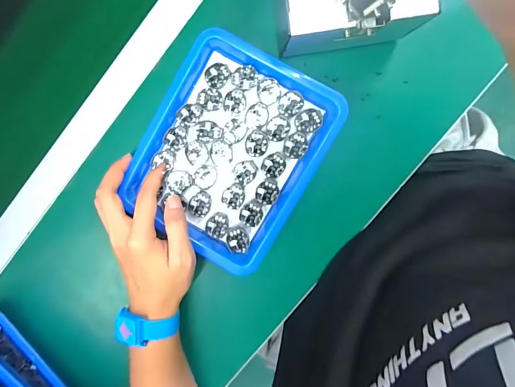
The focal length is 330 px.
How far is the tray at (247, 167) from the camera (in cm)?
35.8
